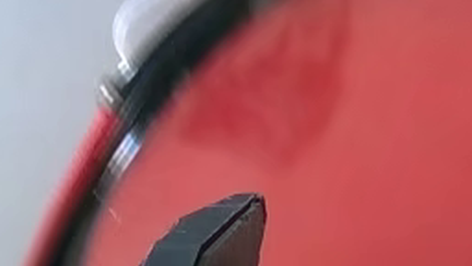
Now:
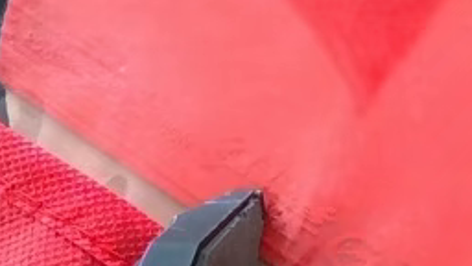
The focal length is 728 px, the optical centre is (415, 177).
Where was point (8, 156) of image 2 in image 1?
out of view
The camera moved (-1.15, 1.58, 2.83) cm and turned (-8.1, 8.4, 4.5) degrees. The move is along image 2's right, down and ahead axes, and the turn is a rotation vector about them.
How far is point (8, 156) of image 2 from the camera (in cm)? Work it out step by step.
Same point in image 1: out of view, so can't triangulate
Depth ~ 12.8 cm
